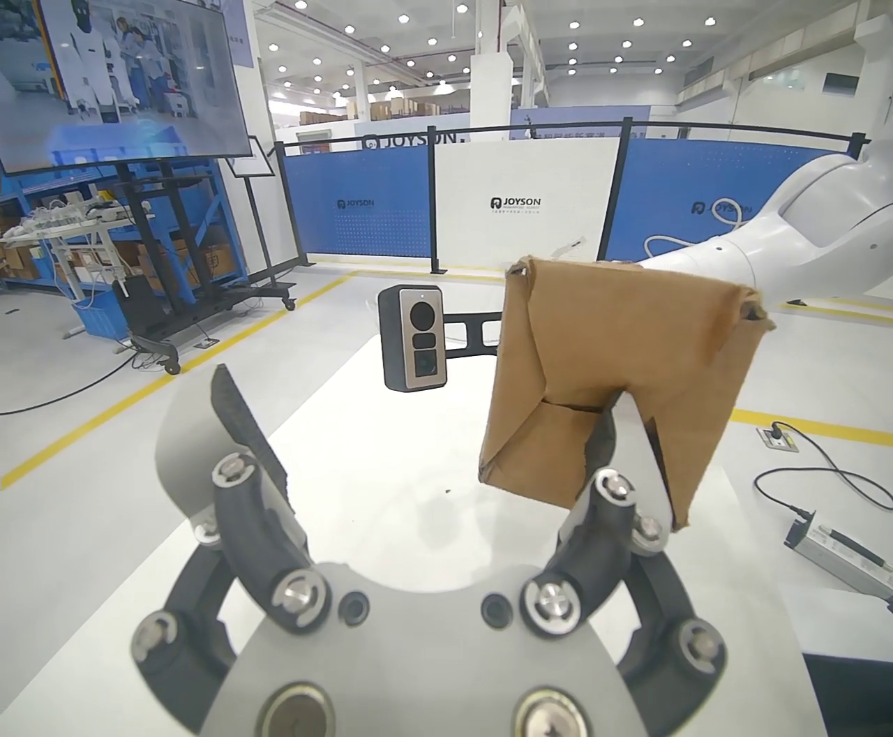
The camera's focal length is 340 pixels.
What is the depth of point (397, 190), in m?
2.872
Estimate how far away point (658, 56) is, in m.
4.659
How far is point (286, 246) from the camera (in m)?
3.360
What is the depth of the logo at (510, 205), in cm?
267.2
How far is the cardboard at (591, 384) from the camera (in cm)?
11.7
